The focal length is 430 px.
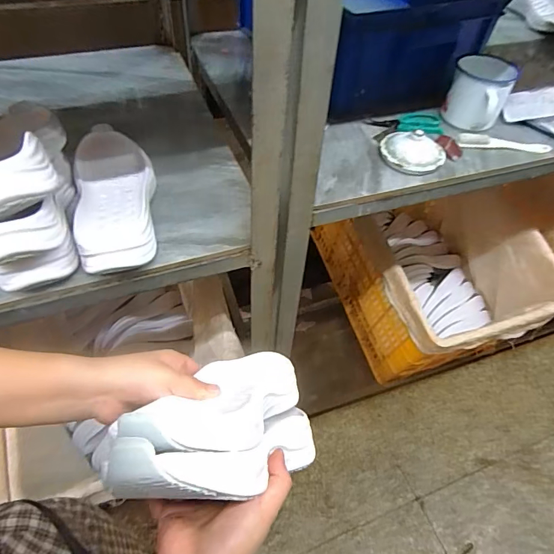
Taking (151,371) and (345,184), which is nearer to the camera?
(151,371)

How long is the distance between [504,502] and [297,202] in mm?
1224

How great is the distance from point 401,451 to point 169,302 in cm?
87.3

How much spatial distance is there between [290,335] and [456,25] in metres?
0.61

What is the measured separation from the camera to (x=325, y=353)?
161.7 centimetres

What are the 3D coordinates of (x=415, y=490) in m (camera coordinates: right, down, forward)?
(0.415, 0.640, 1.277)

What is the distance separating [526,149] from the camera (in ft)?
2.44

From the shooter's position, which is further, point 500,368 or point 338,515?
point 500,368

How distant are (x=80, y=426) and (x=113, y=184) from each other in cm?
77.1

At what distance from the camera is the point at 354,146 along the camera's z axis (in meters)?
0.73

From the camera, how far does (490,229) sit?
1.62 m

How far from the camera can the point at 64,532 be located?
0.41 meters

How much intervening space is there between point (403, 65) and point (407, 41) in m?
0.05

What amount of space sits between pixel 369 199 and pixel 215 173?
24.2 cm

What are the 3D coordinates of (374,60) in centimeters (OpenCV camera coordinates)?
(16.5, -36.8, 72.4)

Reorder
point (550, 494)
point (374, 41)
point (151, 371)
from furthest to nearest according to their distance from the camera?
1. point (550, 494)
2. point (374, 41)
3. point (151, 371)

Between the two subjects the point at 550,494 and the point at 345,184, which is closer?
the point at 345,184

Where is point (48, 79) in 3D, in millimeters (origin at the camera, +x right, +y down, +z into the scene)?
(-448, -389, 837)

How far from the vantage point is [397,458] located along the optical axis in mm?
1336

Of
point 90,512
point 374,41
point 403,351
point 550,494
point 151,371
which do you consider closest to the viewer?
point 151,371

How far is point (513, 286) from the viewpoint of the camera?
4.356ft

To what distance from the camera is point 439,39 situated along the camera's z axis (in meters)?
0.73

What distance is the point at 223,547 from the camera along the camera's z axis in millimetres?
285
